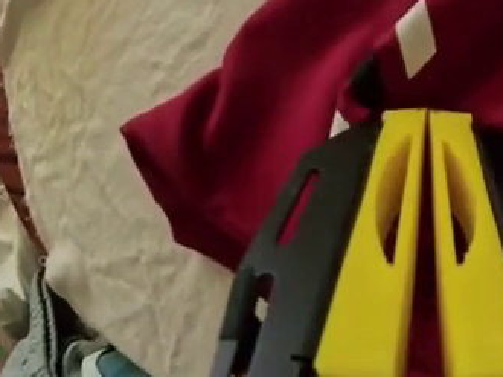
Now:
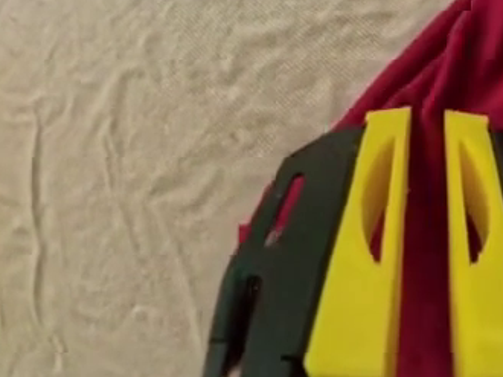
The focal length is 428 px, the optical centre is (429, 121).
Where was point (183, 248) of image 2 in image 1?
out of view
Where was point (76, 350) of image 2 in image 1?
out of view
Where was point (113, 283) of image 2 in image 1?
out of view
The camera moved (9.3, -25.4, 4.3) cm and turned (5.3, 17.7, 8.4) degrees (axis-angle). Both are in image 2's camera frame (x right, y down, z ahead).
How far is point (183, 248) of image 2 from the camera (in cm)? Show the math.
Match in image 1: out of view, so can't triangulate
Depth ≈ 17.4 cm
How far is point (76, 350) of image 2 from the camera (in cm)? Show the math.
Match in image 1: out of view, so can't triangulate
Depth ≈ 15.9 cm
